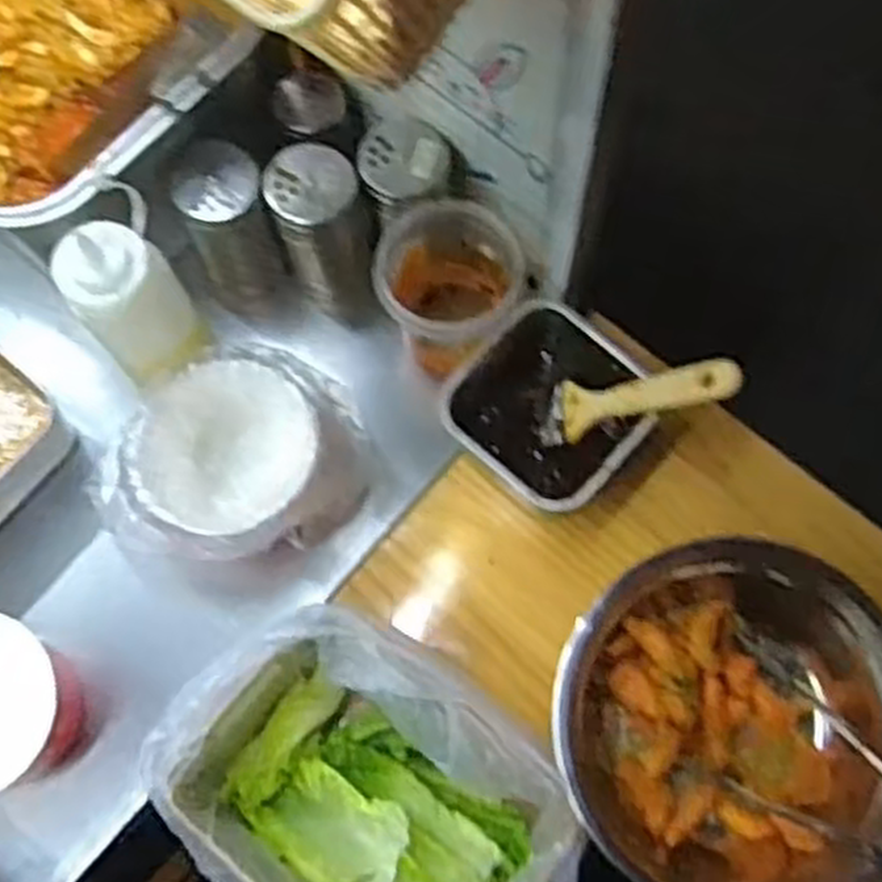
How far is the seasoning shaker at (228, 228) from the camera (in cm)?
72.6
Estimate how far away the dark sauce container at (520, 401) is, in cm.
68.8
